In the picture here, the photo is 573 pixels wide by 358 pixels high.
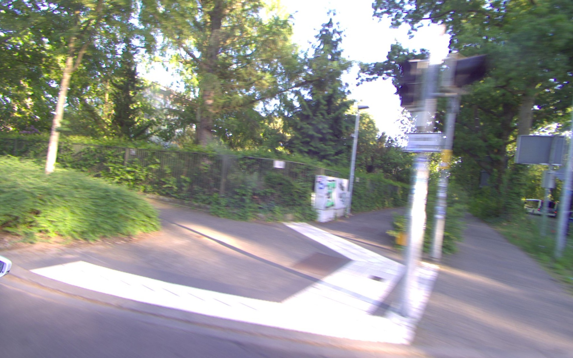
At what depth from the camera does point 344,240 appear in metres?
7.39

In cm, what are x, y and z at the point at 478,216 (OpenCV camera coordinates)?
(1507, 224, 2330)

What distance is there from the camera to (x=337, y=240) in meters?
7.37

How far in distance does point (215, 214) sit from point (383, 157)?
36.8m

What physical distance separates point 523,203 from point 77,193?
71.4 feet

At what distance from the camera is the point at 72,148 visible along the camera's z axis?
13473 millimetres

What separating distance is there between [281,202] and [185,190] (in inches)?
130

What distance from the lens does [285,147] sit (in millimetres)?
17471

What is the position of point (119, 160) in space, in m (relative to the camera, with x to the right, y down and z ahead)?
(-6.59, -0.98, 11.54)

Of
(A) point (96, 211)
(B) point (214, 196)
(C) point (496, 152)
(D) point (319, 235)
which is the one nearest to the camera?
(A) point (96, 211)

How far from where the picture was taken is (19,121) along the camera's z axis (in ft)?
77.6

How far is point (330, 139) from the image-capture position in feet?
61.0

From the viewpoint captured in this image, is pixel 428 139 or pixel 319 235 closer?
pixel 428 139

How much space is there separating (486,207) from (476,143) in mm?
4074

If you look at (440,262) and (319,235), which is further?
(319,235)

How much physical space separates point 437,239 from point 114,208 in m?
6.60

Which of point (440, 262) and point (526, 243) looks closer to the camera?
point (440, 262)

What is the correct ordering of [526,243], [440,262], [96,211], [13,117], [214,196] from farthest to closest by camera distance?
1. [13,117]
2. [526,243]
3. [214,196]
4. [440,262]
5. [96,211]

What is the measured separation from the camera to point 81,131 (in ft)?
60.3

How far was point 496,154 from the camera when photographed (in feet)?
65.1

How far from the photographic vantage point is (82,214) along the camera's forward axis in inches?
201

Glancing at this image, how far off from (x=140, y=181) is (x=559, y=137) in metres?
17.6

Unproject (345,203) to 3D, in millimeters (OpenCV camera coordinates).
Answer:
(2250, 597, 11473)
